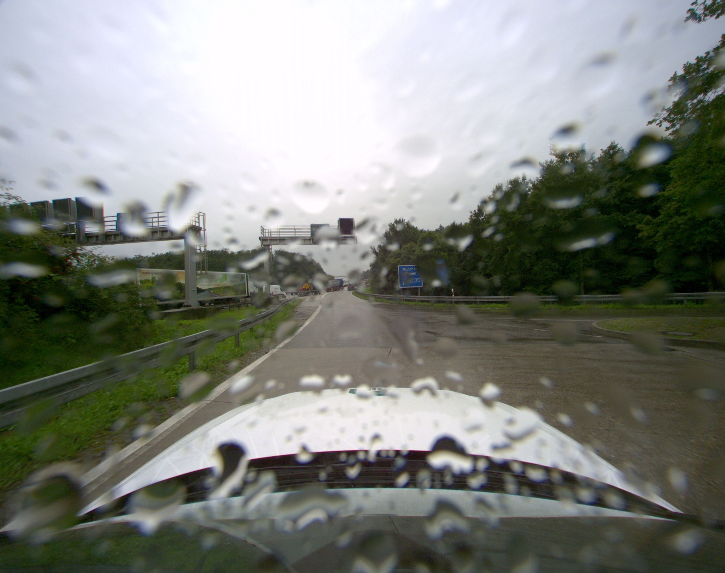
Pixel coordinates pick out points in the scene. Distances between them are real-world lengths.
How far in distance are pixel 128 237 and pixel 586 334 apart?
25477mm

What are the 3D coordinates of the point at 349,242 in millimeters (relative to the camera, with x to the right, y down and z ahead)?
(-1725, -4009, 26103)

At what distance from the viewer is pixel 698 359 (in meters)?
5.25

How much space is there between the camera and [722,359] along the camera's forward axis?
5219mm

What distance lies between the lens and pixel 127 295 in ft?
21.7

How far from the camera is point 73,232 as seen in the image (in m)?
6.35

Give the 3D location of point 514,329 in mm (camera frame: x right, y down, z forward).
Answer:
(4931, 1477, 9080)

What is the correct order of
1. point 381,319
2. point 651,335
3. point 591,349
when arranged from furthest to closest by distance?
point 381,319 → point 651,335 → point 591,349

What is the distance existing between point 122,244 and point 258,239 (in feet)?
30.5

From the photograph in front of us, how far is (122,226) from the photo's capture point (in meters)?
18.2

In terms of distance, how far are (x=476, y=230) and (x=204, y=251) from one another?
113 ft

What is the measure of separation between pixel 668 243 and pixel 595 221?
6354 millimetres

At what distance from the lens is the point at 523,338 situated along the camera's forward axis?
756cm

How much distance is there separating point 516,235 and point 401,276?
12.6 metres

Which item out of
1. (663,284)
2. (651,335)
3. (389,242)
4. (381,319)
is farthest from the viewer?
(389,242)

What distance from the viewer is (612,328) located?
7.89 m

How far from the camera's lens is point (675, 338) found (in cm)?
645

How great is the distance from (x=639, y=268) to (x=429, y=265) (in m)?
18.1

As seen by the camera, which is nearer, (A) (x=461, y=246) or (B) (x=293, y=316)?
(B) (x=293, y=316)

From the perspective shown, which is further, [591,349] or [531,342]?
[531,342]

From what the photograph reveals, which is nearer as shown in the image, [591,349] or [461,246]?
[591,349]

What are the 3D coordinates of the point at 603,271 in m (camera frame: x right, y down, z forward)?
(22.43, -1.25, 25.81)

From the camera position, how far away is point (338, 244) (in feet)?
84.7
